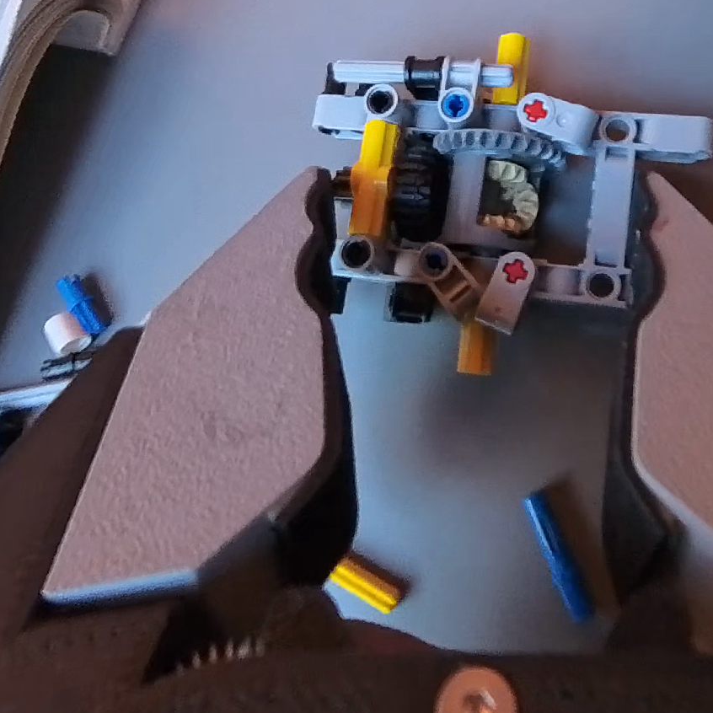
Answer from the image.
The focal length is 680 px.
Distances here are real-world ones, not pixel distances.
line length the point at 672,487 to the point at 522,192 = 8 centimetres.
d(the point at 157,627, the point at 111,241) = 14 centimetres.
the point at 111,241 camera distance = 18 centimetres.
true distance the point at 602,678 to the point at 698,334 = 5 centimetres.
camera-to-point at 672,487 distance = 7 centimetres.
camera-to-point at 602,678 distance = 5 centimetres.
the point at 698,334 distance from viewpoint = 8 centimetres.
distance from camera to the point at 522,192 = 14 centimetres.
